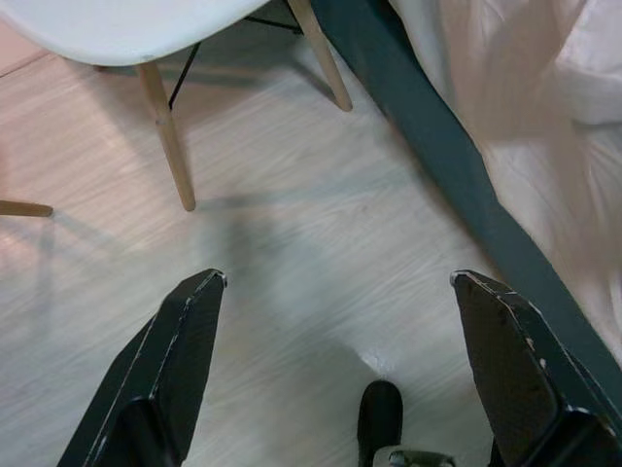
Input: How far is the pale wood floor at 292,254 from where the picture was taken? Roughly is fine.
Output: 70cm
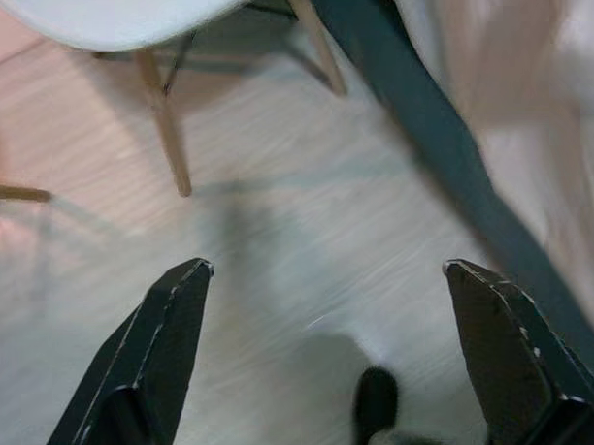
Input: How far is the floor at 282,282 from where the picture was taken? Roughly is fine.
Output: 68cm
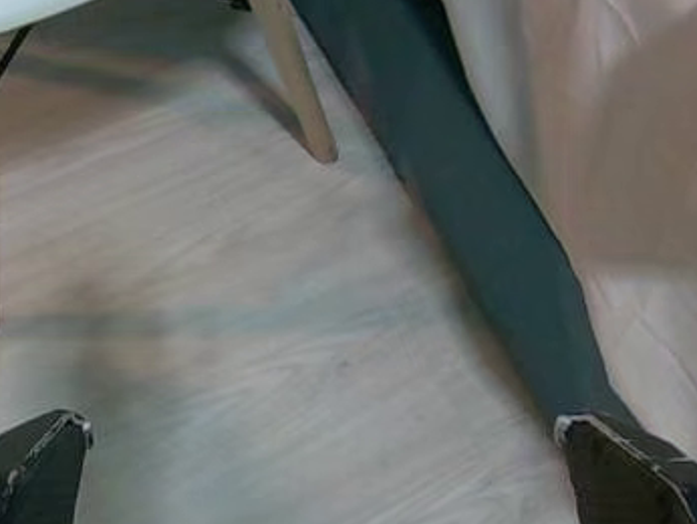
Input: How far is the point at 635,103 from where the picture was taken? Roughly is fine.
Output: 44cm
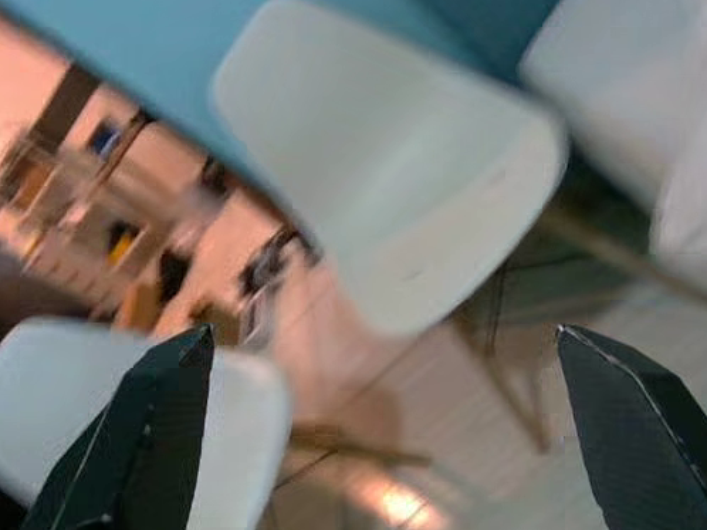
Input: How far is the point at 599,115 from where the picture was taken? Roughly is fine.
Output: 83cm
